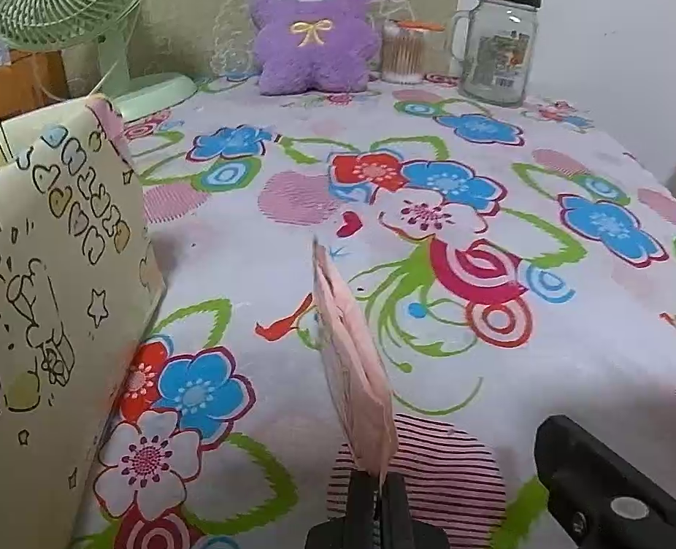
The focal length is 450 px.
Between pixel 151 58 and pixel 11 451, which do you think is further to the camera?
pixel 151 58

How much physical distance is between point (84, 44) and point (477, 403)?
69.8 centimetres

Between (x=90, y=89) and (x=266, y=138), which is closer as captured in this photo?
(x=266, y=138)

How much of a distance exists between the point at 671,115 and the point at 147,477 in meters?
0.836

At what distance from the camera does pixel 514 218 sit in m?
0.254

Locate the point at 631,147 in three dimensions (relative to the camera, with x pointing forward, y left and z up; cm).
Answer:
(61.7, -47.5, 24.0)

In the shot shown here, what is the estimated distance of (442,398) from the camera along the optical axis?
152 millimetres

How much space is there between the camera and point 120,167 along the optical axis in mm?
151

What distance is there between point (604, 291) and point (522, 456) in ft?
0.387

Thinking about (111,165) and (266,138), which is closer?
(111,165)

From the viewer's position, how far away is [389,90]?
0.480m

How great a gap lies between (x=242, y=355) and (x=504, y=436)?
10.2cm

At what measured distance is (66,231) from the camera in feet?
0.385

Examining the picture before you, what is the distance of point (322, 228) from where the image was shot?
0.789 ft

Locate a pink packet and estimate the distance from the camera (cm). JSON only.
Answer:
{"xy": [355, 363], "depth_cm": 13.0}

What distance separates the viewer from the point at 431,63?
51.8cm

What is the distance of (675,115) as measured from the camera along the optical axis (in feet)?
1.866

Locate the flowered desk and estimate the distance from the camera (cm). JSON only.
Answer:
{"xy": [512, 370], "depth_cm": 16.2}

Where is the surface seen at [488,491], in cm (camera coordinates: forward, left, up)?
(12.2, -4.7, -6.6)
